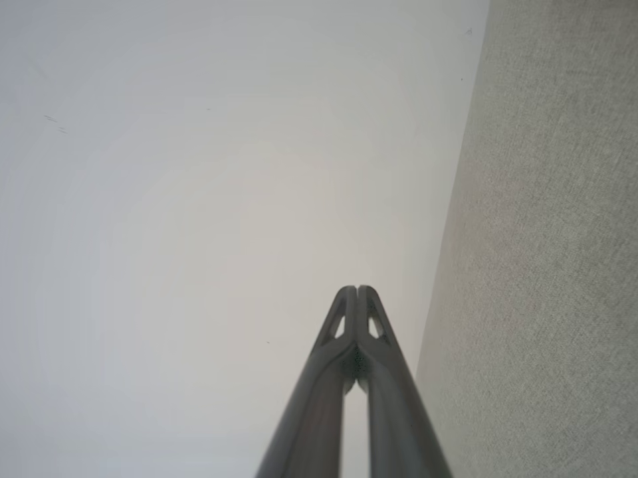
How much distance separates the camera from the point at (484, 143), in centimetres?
28.7 cm

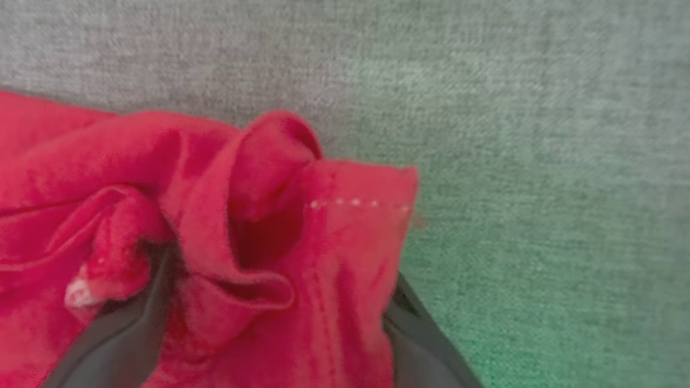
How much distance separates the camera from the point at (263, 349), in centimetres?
9.2 cm

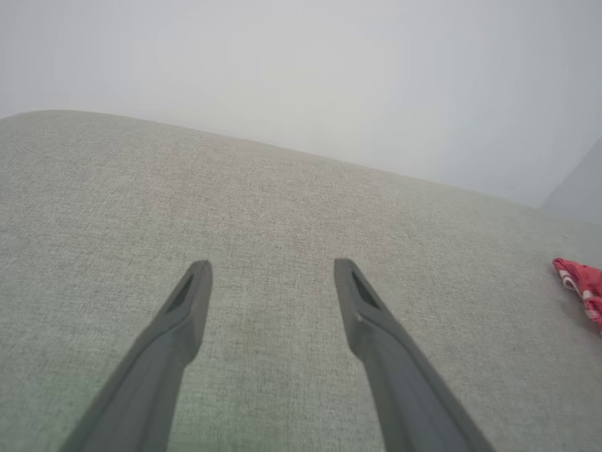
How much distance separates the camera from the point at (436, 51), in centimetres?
52.2 cm

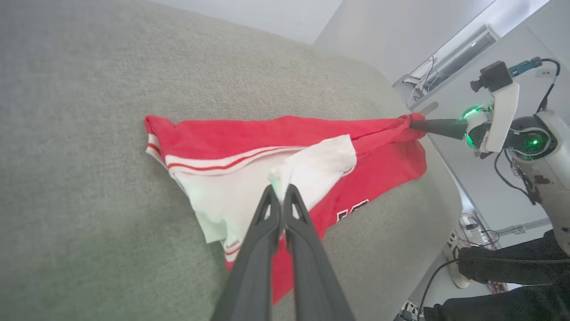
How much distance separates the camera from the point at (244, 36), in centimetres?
33.5 cm

